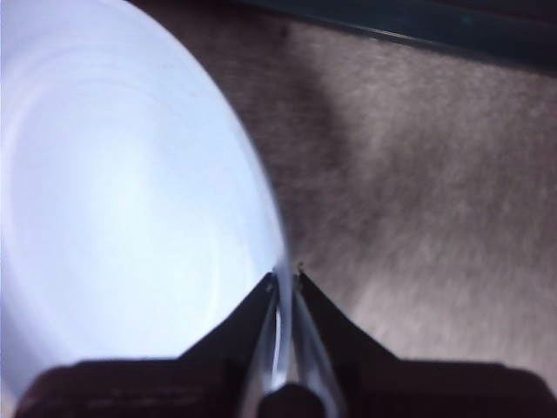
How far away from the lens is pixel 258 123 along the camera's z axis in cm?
14.1

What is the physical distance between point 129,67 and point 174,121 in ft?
0.088

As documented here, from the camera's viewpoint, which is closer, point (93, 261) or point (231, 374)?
point (231, 374)

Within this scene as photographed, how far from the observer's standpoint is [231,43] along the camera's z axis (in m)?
0.138

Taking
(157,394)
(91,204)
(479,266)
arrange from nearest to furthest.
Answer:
(157,394), (479,266), (91,204)

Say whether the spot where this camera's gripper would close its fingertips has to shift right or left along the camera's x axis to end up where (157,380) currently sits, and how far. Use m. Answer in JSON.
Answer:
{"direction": "left", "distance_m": 0.019}

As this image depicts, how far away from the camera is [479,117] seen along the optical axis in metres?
0.115

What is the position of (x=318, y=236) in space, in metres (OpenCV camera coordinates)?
(0.012, 0.010, 0.142)

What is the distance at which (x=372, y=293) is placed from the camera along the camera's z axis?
14.0 cm

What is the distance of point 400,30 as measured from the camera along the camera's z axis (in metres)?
0.113

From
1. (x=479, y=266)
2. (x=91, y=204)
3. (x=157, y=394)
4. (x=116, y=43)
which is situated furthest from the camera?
(x=91, y=204)

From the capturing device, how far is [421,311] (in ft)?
0.441

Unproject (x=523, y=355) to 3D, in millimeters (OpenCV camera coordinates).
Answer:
(76, 47, 126)

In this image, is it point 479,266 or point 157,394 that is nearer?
point 157,394

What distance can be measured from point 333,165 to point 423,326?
0.207 ft

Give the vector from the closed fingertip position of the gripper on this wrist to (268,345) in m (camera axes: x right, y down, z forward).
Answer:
(-0.005, 0.007, -0.020)

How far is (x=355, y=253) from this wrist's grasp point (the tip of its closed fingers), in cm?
3.1

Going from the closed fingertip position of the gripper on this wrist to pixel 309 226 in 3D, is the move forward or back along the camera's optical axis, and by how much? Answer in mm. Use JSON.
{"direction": "forward", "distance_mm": 19}

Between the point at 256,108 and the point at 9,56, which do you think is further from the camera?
the point at 9,56

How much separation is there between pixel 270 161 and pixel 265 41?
0.134 ft

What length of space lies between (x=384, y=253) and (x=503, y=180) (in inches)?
1.68

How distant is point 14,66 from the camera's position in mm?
168

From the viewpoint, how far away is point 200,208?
0.156m

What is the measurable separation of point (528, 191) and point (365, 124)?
51mm

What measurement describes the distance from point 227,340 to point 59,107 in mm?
142

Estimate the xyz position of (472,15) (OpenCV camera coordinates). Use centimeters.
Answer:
(5.0, -5.2, 10.6)

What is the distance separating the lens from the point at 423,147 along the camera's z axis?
0.123 metres
